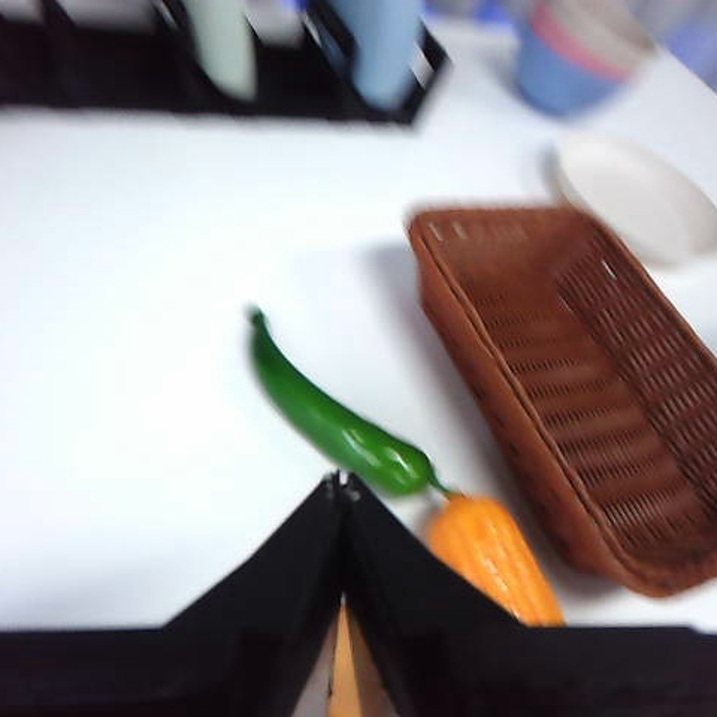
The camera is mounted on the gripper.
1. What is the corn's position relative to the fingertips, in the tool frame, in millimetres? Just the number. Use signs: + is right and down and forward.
[75, 133, 164]
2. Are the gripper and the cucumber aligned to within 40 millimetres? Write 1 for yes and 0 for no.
0
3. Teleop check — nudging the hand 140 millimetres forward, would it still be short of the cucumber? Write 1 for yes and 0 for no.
1
